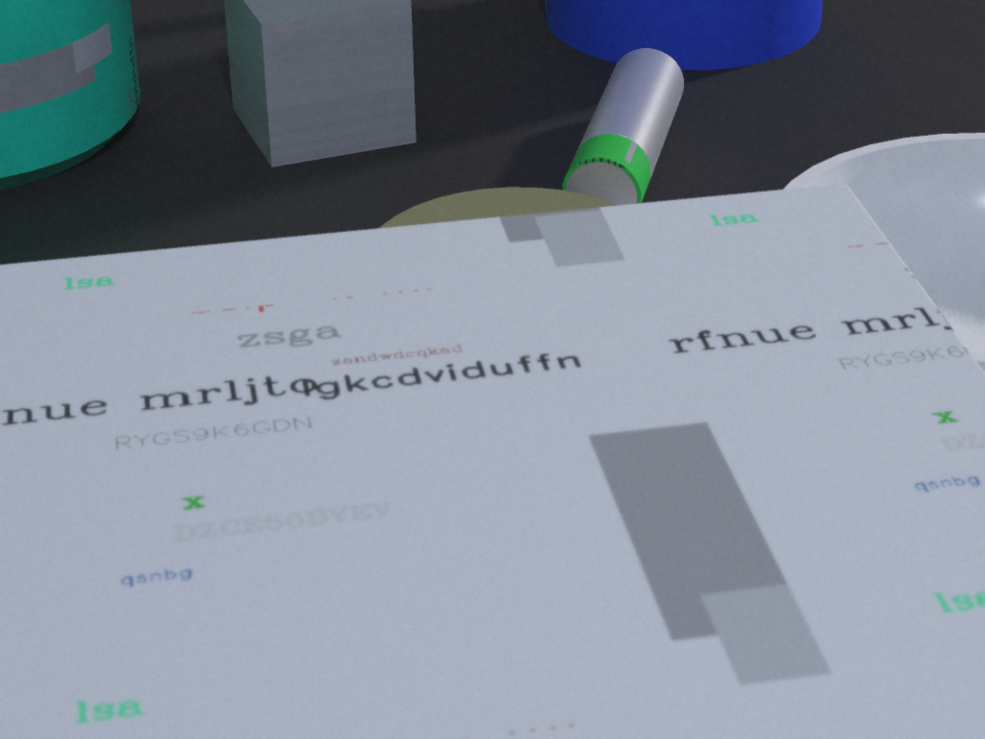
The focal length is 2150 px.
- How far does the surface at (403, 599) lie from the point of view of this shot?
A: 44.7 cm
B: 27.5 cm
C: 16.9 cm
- B
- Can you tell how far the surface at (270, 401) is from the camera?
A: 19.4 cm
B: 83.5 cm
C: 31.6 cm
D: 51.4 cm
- C
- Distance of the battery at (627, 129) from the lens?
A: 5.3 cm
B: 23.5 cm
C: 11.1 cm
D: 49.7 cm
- D
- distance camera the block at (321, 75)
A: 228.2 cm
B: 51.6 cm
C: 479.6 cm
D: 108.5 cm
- B
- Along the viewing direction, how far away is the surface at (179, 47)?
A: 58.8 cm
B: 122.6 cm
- A
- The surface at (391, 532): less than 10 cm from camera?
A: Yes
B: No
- B
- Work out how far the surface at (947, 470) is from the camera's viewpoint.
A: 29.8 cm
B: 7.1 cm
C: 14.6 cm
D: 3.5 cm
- A
